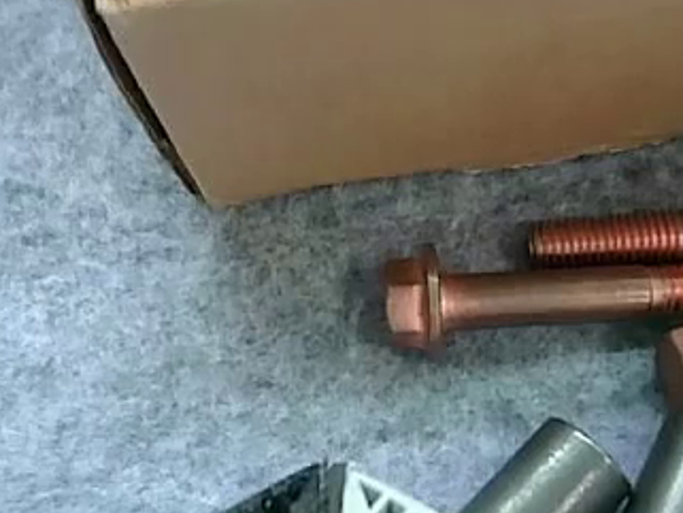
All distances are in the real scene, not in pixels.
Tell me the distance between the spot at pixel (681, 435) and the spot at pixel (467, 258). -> 0.050 metres
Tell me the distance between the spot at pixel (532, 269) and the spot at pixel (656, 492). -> 0.044 metres
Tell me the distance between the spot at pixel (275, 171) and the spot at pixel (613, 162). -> 0.063 metres
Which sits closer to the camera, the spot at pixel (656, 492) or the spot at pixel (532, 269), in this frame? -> the spot at pixel (656, 492)
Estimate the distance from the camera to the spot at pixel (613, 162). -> 0.178 metres
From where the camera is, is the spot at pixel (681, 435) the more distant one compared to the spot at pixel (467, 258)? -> no
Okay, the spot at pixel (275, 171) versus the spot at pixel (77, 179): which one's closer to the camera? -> the spot at pixel (275, 171)
